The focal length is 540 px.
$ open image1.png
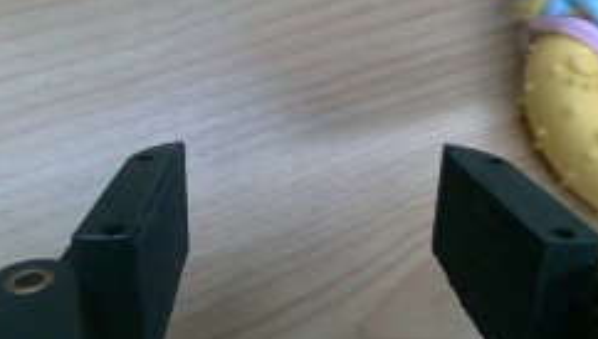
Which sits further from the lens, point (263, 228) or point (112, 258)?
point (263, 228)
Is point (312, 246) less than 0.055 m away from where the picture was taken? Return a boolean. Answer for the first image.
false
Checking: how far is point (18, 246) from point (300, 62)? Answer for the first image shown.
roughly 0.085 m
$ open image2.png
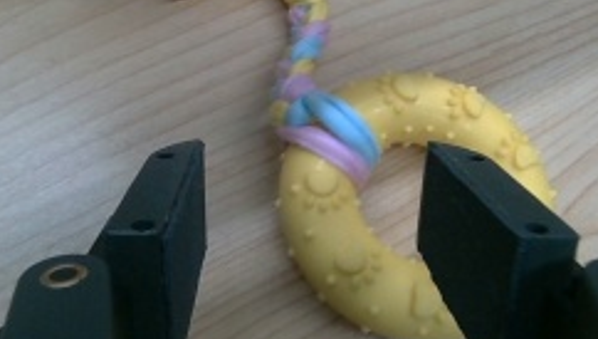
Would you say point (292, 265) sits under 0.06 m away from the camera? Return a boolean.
false
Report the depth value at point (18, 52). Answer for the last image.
roughly 0.146 m
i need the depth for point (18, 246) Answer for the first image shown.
roughly 0.121 m
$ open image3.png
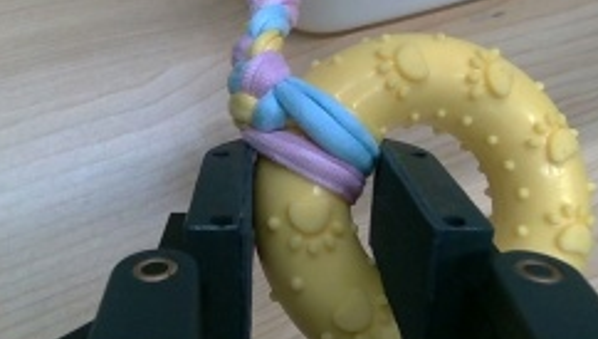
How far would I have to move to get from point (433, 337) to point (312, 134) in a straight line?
roughly 0.038 m
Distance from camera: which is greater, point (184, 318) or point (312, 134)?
point (312, 134)
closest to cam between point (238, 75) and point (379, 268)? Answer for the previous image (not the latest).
point (379, 268)
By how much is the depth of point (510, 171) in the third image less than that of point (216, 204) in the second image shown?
0.037 m
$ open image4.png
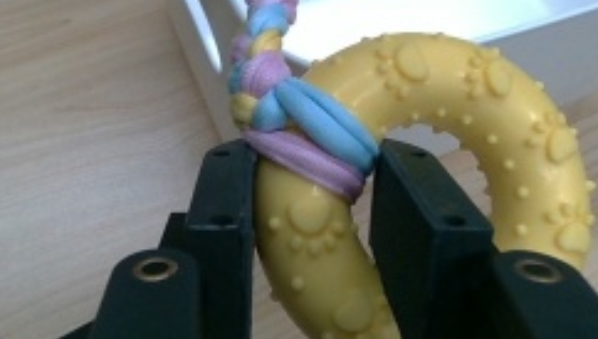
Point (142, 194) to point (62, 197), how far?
roughly 0.041 m
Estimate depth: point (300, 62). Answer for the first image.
roughly 0.147 m
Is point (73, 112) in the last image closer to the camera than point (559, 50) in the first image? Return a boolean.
false
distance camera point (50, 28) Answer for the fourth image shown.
roughly 0.311 m
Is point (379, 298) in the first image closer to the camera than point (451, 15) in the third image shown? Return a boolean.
true
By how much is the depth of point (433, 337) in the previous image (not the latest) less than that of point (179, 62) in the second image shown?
0.073 m
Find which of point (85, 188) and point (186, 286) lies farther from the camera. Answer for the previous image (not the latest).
point (85, 188)
